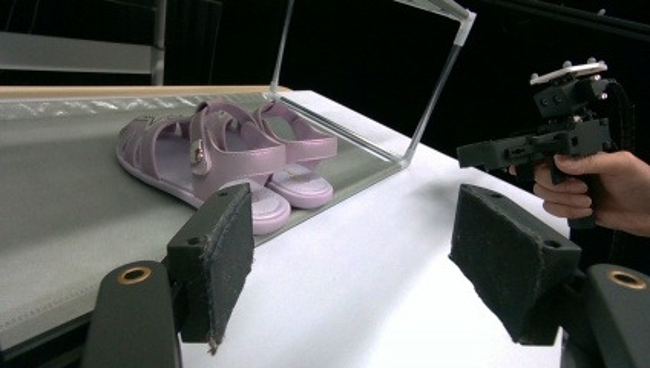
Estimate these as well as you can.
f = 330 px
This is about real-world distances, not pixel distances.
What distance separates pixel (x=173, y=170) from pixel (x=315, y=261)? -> 13.4 cm.
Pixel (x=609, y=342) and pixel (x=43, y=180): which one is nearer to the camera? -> Pixel (x=609, y=342).
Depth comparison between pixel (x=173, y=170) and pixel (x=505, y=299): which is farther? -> Pixel (x=173, y=170).
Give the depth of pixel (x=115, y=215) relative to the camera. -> 22.4 cm.
